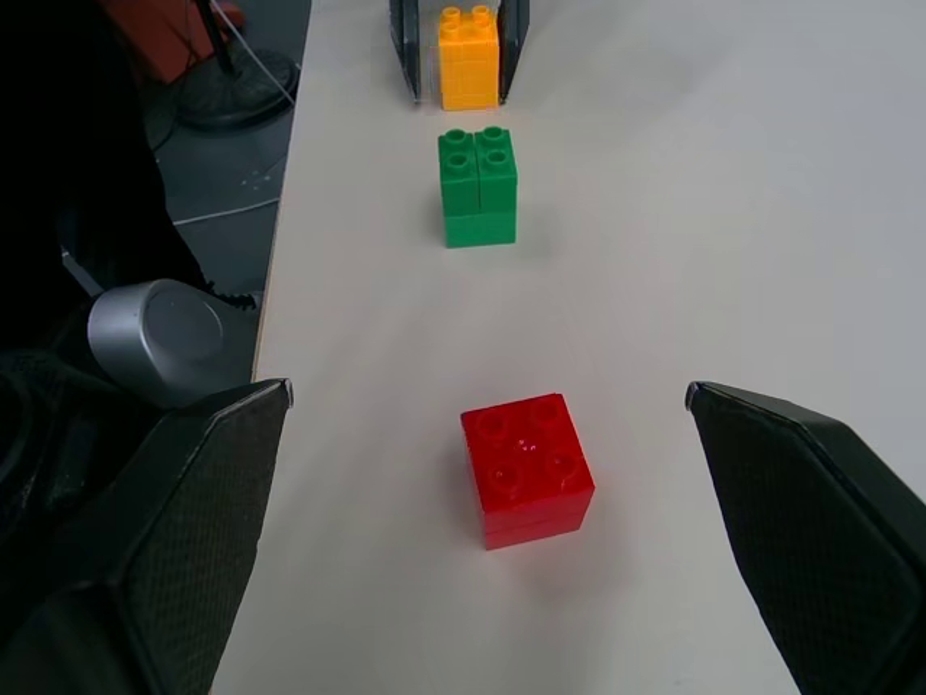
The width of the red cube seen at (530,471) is 2.9 cm.
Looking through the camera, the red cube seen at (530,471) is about 14.8 cm away.
